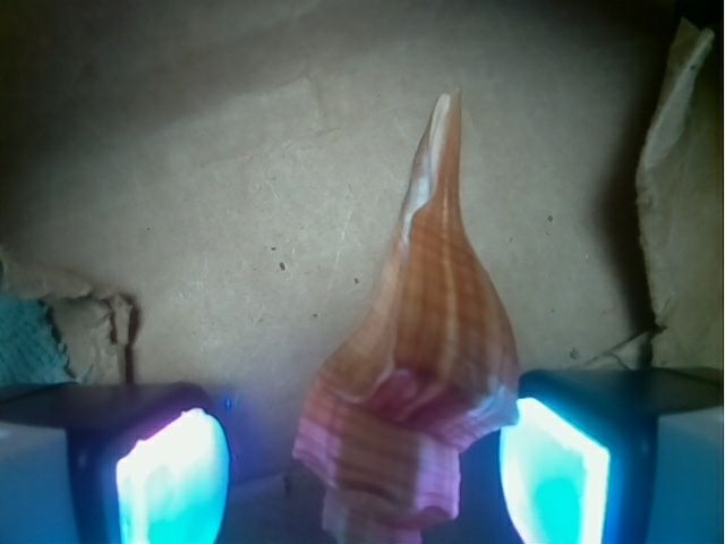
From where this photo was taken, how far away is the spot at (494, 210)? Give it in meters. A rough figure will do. 0.07
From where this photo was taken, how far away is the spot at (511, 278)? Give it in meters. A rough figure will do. 0.07
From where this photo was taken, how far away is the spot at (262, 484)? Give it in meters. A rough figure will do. 0.07
